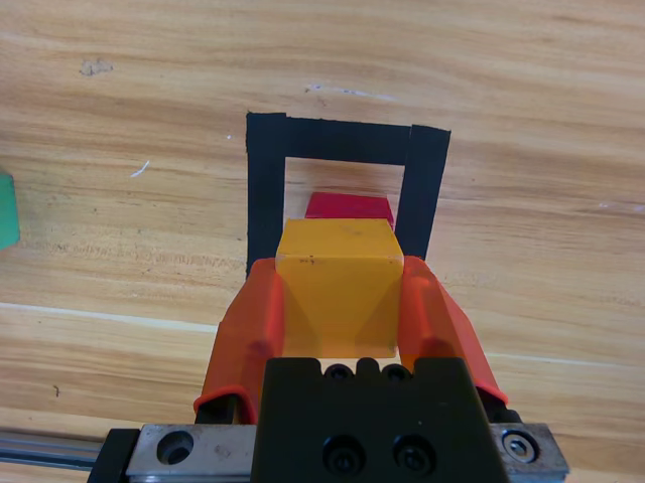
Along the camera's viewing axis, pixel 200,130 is 8 inches out.
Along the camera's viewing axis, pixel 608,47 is 7 inches out.
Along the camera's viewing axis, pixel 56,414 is 11 inches out.
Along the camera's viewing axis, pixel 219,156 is 8 inches out.
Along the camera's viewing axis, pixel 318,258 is 5 inches out.
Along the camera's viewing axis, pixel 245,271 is 9 inches out.
